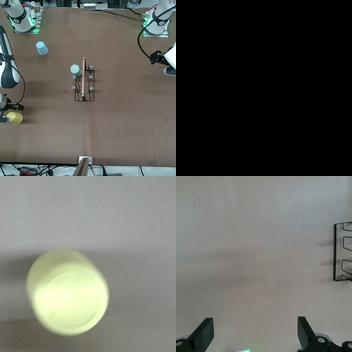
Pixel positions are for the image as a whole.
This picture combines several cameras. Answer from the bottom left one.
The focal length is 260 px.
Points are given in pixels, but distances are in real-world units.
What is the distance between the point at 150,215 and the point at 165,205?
0.063ft

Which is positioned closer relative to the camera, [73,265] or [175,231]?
[73,265]

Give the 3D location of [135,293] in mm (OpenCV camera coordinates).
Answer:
(51, 33, 289)

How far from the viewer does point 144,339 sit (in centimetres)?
29.4

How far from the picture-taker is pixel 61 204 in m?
0.268

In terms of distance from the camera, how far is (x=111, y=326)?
286mm

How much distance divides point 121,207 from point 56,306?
14.2cm

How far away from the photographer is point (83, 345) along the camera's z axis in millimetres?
282

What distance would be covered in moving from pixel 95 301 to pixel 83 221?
0.110 metres

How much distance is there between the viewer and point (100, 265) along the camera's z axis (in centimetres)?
28.0

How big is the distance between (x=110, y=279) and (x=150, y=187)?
0.105m

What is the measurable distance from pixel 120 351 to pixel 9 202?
20.3cm

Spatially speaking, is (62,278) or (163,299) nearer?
(62,278)

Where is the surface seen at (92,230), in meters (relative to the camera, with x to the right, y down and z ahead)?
(0.004, -0.035, 0.276)

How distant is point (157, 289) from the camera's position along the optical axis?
293 millimetres

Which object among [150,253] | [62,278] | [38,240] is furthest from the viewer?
[150,253]

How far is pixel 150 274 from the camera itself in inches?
11.44

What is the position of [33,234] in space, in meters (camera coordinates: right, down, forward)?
(-0.057, -0.031, 0.264)

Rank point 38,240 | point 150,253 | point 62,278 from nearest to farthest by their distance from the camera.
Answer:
1. point 62,278
2. point 38,240
3. point 150,253

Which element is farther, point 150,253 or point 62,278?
point 150,253

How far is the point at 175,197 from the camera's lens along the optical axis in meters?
0.290

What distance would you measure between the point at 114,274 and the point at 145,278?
0.034m

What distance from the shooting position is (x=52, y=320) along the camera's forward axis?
0.617 feet
